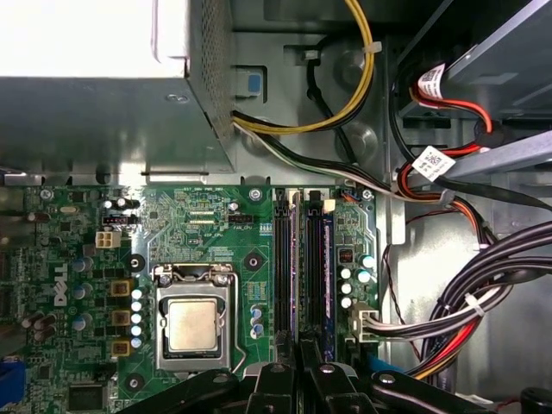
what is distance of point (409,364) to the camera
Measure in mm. 234 millimeters
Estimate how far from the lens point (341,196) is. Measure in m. 0.220 meters
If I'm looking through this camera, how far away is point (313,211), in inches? 8.2 inches
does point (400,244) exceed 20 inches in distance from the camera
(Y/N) N
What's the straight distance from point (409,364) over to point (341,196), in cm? 12.7 centimeters
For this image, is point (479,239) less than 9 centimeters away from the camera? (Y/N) N
